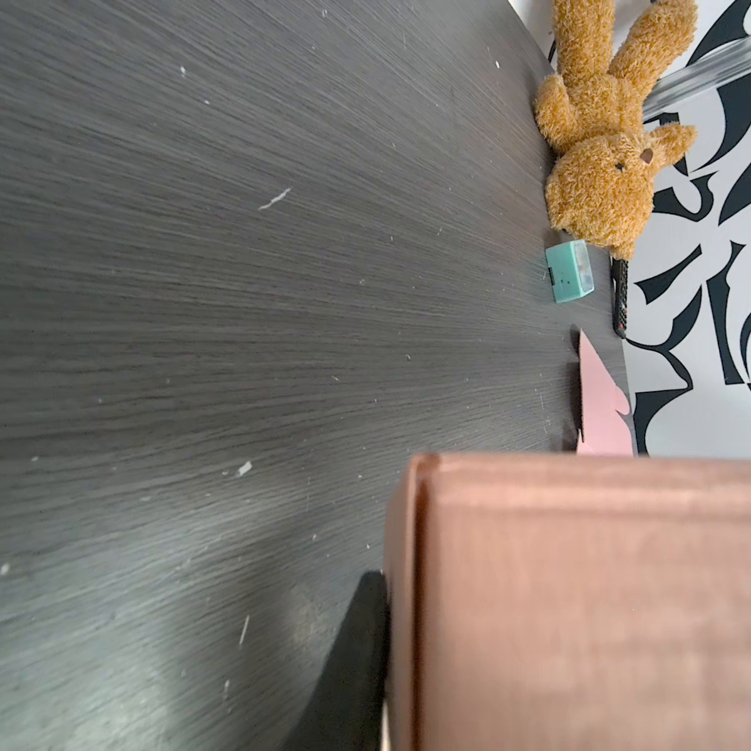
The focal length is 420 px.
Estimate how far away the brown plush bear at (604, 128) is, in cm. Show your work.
Physical span ≈ 20.1 cm
Edges: (539, 128), (694, 130)
Span in pixels = sqrt((694 - 539)^2 + (130 - 128)^2) = 155 px
Distance = focal length * physical span / span in pixels = 420 * 20.1 / 155 = 54.5 cm
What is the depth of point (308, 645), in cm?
18.4
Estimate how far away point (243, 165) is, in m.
0.189
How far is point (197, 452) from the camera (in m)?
0.158
